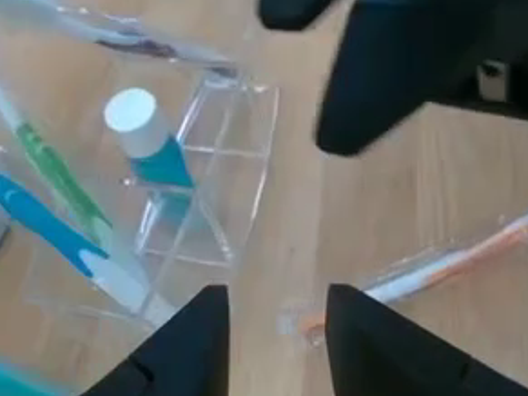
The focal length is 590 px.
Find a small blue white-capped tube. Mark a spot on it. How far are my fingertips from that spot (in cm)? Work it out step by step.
Where the fingertips would meet: pixel (273, 304), depth ≈ 11.0 cm
Small blue white-capped tube: pixel (135, 120), depth ≈ 23.8 cm
Forward = object depth − fingertip depth = 23.8 − 11.0 = 12.8 cm
Right of the fingertips ≈ -4.4 cm
Down from the fingertips ≈ -5.2 cm
Distance = √(forward² + right² + down²) = √(12.8² + (-4.4)² + (-5.2)²) = 14.5 cm
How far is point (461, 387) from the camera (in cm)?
6.6
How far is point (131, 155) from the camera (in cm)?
25.0
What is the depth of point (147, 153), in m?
0.25
